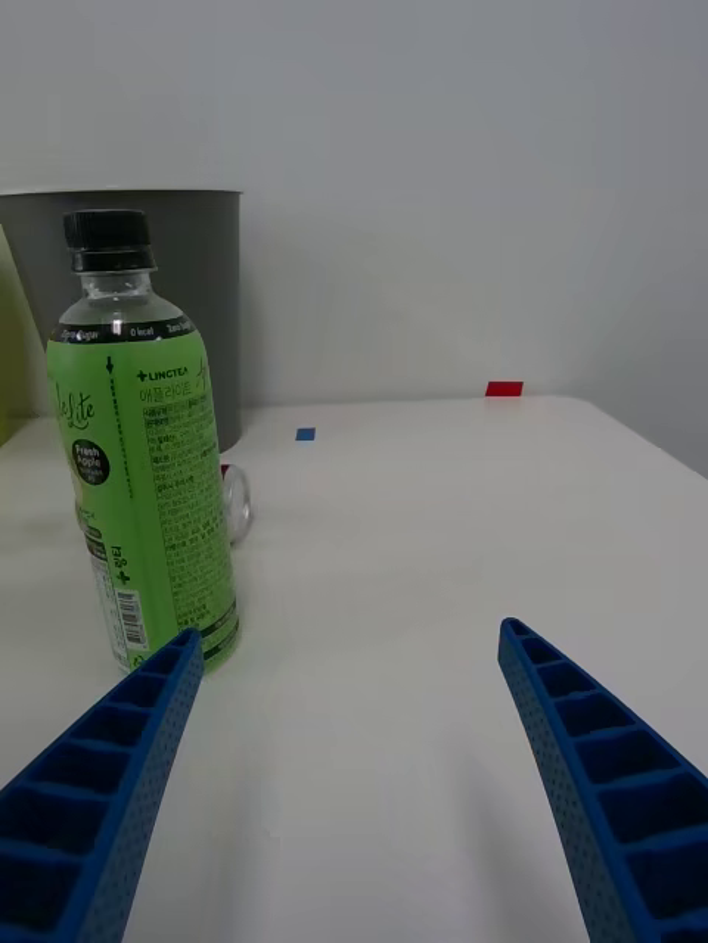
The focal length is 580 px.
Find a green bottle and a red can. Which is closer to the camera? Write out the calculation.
Green bottle: pixel (139, 456), depth ≈ 22.5 cm
Red can: pixel (236, 501), depth ≈ 38.6 cm
Depths: 22.5 < 38.6
Closer: green bottle
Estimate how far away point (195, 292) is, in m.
0.472
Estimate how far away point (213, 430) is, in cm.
25.2
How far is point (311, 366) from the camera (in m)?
0.675
